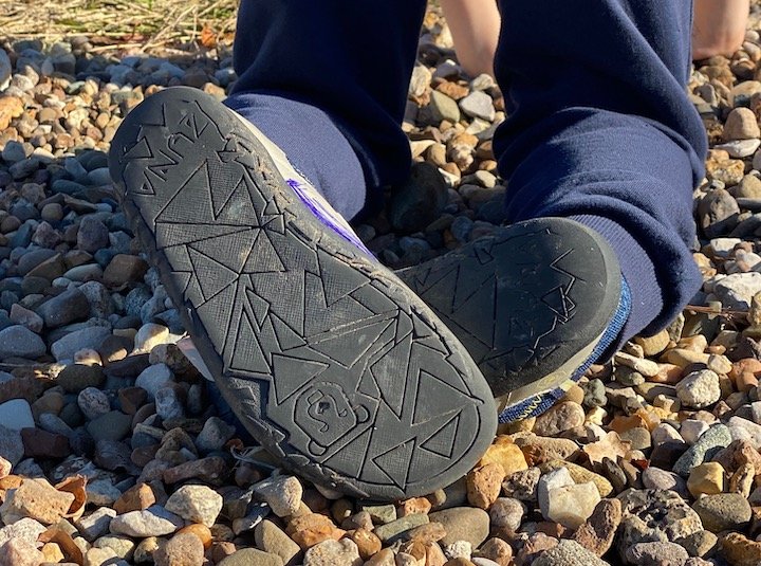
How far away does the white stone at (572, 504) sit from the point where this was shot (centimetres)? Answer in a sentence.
It's about 67.8 cm away.

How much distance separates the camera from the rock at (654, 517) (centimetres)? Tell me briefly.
67.3 cm or so.

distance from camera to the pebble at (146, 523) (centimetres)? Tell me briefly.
Looks like 66.5 cm.

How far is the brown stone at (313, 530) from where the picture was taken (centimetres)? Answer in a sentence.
It's roughly 66.3 cm from the lens.

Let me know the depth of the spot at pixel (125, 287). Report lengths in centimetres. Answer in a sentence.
That's 88.1 cm.

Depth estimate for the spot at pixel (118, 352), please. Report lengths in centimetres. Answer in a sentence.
The depth is 80.9 cm.

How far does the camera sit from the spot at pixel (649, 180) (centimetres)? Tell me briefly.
About 79.1 cm from the camera.

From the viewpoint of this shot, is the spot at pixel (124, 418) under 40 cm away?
no

